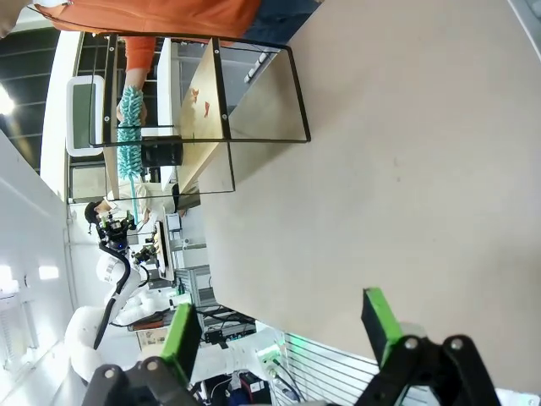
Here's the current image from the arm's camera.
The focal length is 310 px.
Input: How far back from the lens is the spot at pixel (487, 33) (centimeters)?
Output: Approximately 21.7 cm.
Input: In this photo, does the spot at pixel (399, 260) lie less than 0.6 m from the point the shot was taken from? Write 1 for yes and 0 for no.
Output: 1
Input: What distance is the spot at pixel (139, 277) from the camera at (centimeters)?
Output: Approximately 108.8 cm.
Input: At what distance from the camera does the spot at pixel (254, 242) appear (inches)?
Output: Approximately 30.8 in.
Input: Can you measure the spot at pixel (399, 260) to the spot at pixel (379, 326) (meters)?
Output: Approximately 0.291 m.
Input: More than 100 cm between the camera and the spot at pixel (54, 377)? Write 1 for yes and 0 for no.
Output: 1
